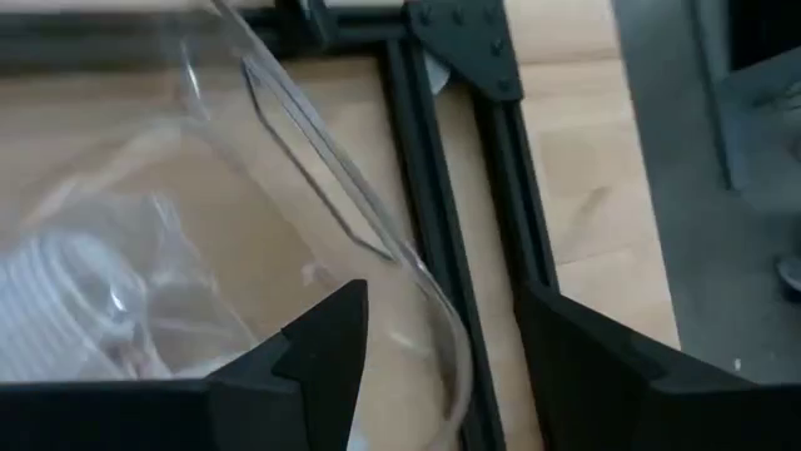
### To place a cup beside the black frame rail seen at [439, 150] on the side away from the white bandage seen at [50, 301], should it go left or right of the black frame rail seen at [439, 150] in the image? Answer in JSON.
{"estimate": "right"}

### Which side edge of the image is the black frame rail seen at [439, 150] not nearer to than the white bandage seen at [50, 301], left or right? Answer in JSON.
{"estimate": "left"}

